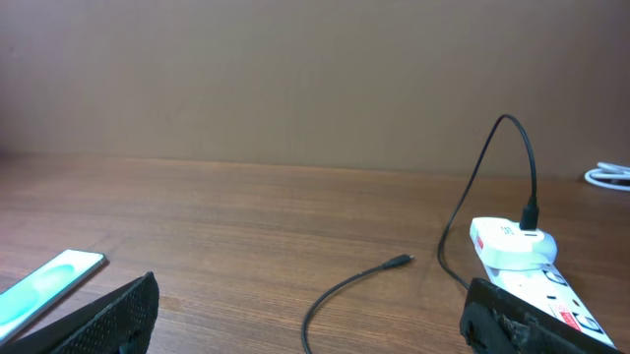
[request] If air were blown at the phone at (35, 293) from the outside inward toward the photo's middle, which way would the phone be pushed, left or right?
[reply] right
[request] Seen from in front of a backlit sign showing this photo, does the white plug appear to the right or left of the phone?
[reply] right
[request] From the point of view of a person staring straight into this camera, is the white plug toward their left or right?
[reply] left
